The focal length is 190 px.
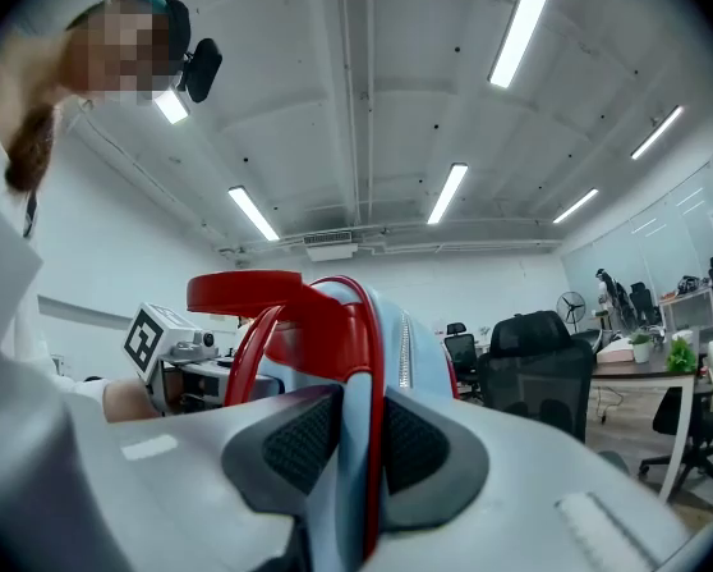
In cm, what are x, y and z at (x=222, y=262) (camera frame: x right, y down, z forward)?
(-279.6, -49.1, 357.3)

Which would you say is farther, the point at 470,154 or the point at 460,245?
the point at 460,245

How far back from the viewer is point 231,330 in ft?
12.179

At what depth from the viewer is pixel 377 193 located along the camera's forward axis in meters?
3.401

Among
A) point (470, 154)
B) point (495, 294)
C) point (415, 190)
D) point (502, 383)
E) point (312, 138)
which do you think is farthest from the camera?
point (495, 294)

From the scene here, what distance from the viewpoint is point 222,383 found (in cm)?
15.5

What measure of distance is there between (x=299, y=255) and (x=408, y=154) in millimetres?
2973

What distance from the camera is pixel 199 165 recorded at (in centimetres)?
184.5

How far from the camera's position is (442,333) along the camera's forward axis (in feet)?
11.740

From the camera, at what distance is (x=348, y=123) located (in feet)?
5.988

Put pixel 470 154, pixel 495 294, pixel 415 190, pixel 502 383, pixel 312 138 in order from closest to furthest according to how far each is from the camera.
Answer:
pixel 502 383 → pixel 312 138 → pixel 470 154 → pixel 415 190 → pixel 495 294

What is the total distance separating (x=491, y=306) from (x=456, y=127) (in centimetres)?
357.3

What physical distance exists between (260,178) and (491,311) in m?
5.095

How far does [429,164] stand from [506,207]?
2.813 meters

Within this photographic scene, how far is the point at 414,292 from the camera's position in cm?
395.6

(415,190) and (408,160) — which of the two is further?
(415,190)

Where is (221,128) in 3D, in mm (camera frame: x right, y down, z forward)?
(-1534, -1799, 1575)

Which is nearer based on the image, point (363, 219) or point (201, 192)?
point (201, 192)

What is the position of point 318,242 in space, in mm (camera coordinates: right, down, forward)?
(-697, -805, 3489)

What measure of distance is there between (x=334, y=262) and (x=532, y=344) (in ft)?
12.544

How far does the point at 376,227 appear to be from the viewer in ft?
10.583

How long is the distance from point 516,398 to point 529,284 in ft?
16.161

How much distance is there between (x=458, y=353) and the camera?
272.3 cm
